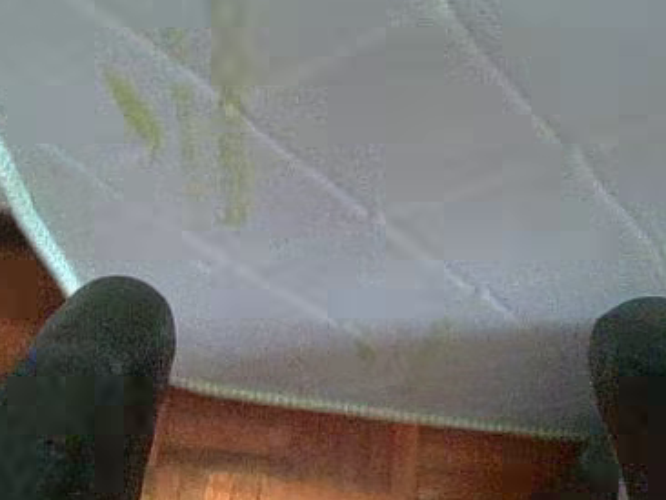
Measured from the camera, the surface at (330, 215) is 39.8 centimeters away.
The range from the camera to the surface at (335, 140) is 34.0 centimeters.
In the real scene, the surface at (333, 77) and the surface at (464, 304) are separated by 21.7 centimeters, point to point.
